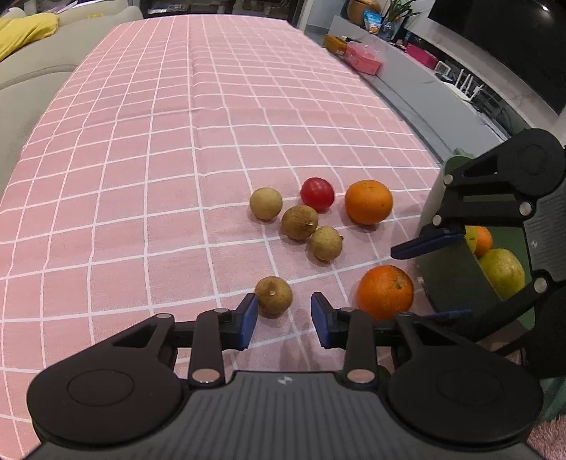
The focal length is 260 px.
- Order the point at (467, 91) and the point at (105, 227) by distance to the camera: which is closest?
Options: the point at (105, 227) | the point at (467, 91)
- the point at (105, 227)
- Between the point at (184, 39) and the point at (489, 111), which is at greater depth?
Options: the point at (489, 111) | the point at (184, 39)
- the point at (489, 111)
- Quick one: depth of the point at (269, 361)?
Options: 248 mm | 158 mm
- 158 mm
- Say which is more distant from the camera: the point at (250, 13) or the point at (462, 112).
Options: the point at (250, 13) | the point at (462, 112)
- the point at (250, 13)
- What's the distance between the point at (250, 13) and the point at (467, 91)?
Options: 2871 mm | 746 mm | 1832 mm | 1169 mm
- 2871 mm
